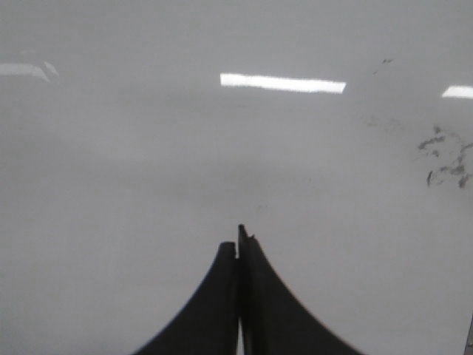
The off-center distance of the whiteboard located at column 147, row 184 from the gripper centerline is 9.1 cm to the left.
Moving straight along its axis, the tool tip reaches the level of the whiteboard located at column 147, row 184 after 23.5 cm.
